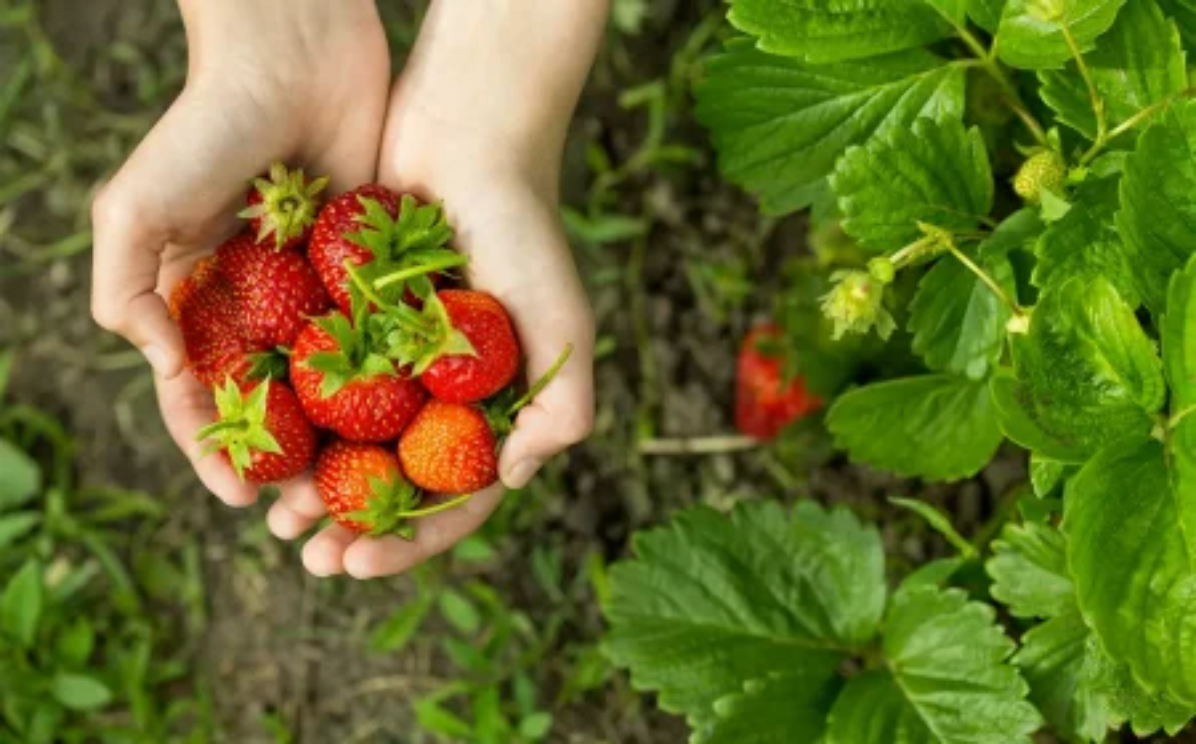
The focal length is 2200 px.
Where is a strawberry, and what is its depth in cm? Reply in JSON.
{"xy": [463, 439], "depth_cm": 55.0}
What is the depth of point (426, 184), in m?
0.596
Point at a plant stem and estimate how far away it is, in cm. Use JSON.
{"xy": [1005, 86], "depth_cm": 51.8}
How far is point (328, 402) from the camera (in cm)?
54.7
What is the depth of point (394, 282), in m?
0.542
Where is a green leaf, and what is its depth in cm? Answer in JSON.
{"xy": [742, 601], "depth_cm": 59.0}
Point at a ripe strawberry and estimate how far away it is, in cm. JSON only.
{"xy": [381, 245], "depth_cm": 54.9}
